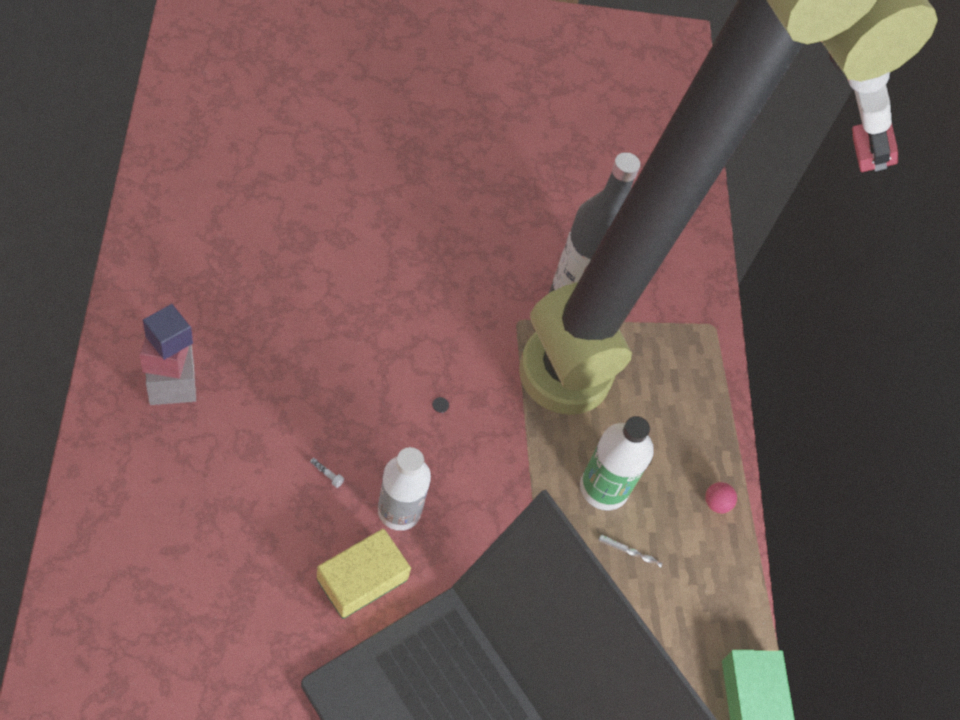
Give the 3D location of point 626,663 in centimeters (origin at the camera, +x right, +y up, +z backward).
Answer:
(15.7, -32.4, -128.9)

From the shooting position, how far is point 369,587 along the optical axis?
139.4cm

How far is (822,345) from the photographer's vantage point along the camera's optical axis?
2204 mm

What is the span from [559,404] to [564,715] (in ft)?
1.332

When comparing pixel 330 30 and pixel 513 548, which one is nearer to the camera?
pixel 513 548

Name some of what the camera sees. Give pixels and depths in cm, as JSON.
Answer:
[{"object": "bolt", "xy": [328, 473], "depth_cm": 149.2}]

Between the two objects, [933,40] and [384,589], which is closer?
[384,589]

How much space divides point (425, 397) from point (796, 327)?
1.029 meters

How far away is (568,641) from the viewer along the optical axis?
1.336m

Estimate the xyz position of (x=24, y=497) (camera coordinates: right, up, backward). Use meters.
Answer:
(-0.912, -0.275, -2.415)

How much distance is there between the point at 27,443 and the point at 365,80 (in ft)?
3.768

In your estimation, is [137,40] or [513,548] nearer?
[513,548]

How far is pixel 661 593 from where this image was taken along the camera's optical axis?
1.487 meters

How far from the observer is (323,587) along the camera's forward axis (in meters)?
1.418

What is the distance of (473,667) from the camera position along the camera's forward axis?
139.2 centimetres

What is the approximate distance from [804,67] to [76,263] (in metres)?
2.028

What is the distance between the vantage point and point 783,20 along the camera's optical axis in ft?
3.447

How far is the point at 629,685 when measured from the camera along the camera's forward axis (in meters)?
1.290
